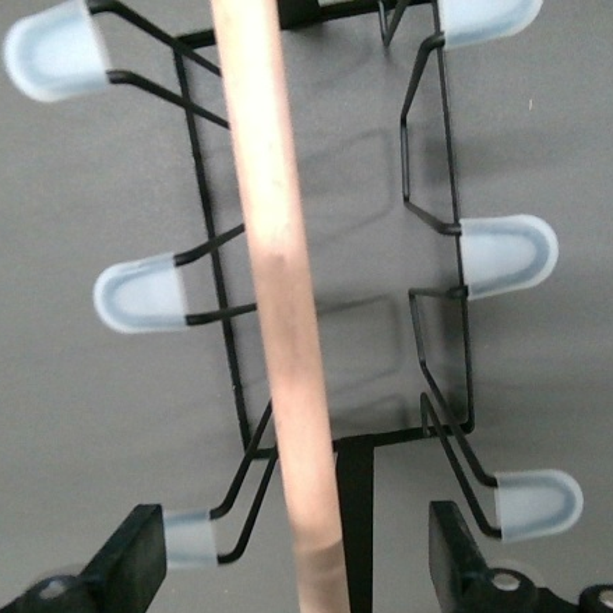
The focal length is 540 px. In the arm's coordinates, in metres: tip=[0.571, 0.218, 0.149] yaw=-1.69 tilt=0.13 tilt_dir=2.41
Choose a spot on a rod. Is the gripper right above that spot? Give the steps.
Rod: at (288, 321)
Going straight down, the gripper lands at: (298, 545)
Error right in the image ≈ 0.003 m
Error up in the image ≈ 0.073 m
Image right, in the arm's axes = (cos(yaw), sin(yaw)) = (cos(-1.69), sin(-1.69)) = (-0.119, -0.993)
Image up, in the arm's axes = (-sin(yaw), cos(yaw)) = (0.993, -0.119)
Move = error right × image right + error up × image up = 0.003 × (-0.119, -0.993) + 0.073 × (0.993, -0.119) = (0.072, -0.012) m
Target = tip + move = (0.571, 0.218) + (0.072, -0.012) = (0.643, 0.206) m
Length of the move = √(0.072² + (-0.012)²) = 0.073 m
Lined up (within 0.02 m)? 0.073 ≥ 0.02, so no
